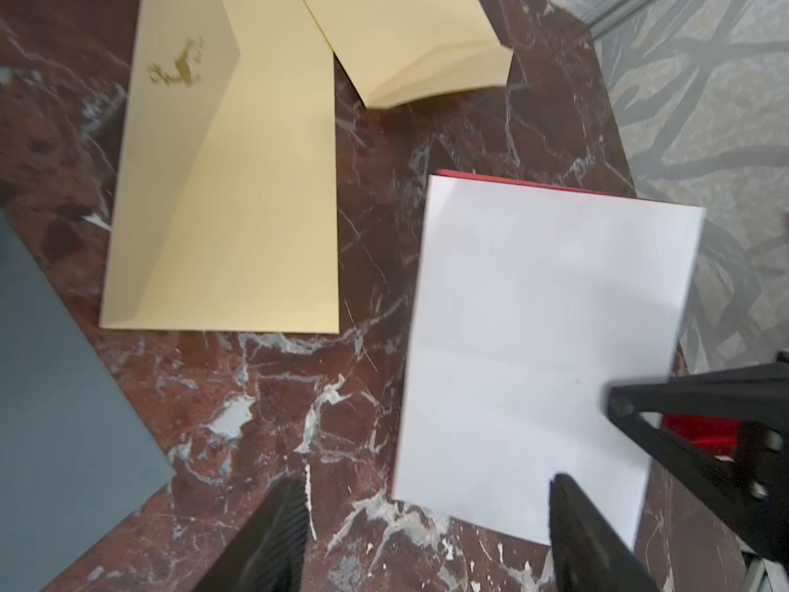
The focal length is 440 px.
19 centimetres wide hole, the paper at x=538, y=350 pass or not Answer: yes
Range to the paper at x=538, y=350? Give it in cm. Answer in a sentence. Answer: Seen from the camera, the paper at x=538, y=350 lies at a depth of 21.7 centimetres.
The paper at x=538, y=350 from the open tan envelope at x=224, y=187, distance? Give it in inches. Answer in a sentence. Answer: From the paper at x=538, y=350 to the open tan envelope at x=224, y=187 it is 7.0 inches.
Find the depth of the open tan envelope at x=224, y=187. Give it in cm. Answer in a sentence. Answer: The open tan envelope at x=224, y=187 lies at roughly 22.7 centimetres from the camera.
